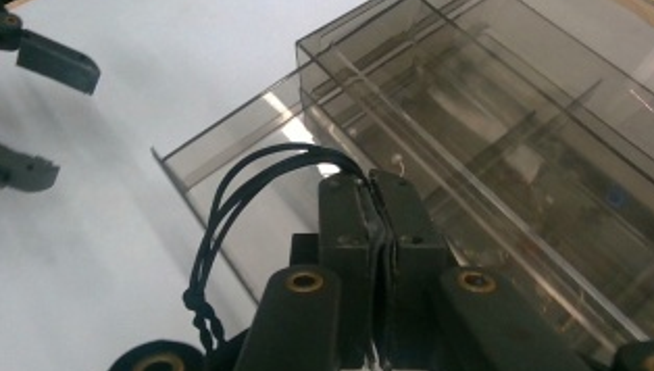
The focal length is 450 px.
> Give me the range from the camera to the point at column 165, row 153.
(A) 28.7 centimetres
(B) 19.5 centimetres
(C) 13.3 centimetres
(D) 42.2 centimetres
(A) 28.7 centimetres
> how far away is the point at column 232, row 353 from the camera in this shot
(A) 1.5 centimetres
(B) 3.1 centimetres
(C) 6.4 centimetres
(C) 6.4 centimetres
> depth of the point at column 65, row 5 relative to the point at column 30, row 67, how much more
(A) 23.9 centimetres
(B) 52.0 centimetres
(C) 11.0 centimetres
(C) 11.0 centimetres
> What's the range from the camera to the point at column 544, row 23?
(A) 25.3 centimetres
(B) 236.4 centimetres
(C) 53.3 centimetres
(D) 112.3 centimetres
(A) 25.3 centimetres
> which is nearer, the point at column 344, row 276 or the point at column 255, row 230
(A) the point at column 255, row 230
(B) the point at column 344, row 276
(B) the point at column 344, row 276
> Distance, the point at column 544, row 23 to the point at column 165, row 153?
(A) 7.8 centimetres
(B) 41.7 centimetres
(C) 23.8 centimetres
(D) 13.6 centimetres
(C) 23.8 centimetres
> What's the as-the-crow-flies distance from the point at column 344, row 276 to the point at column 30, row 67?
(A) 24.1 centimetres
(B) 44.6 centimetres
(A) 24.1 centimetres
